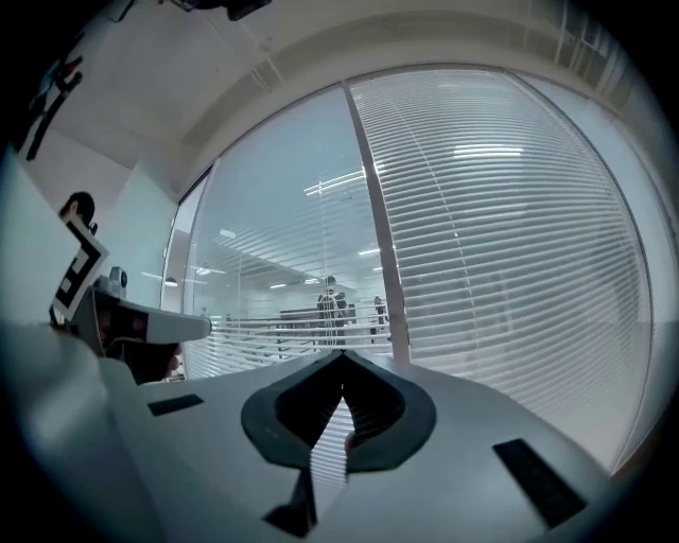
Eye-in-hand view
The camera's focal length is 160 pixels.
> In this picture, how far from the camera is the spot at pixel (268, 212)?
Approximately 49.1 centimeters.
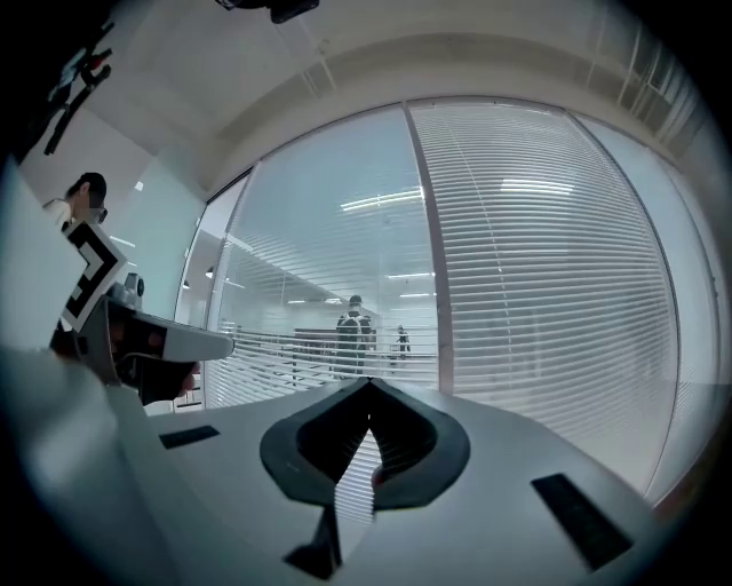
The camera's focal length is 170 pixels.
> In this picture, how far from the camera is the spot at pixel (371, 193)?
Approximately 50.9 centimeters.
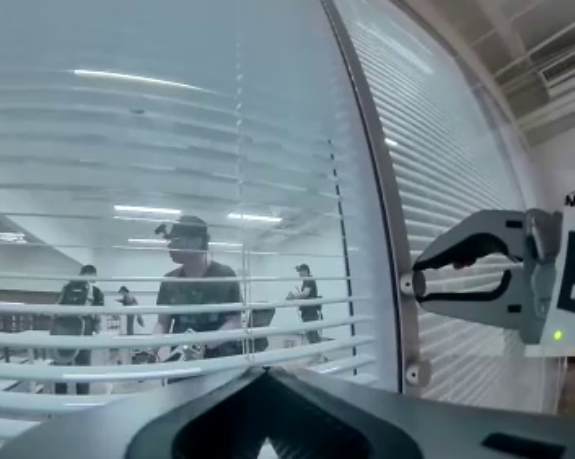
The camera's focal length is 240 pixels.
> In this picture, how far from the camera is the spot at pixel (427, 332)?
Approximately 27.9 centimeters.
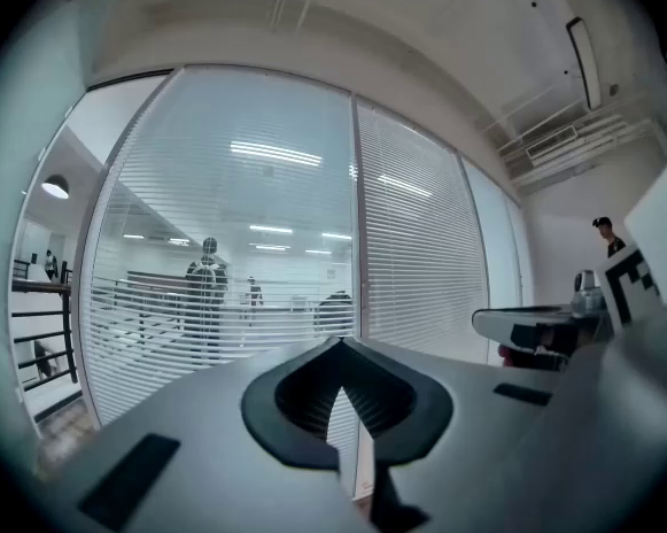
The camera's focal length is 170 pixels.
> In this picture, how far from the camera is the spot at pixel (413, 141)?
Approximately 83.6 centimeters.
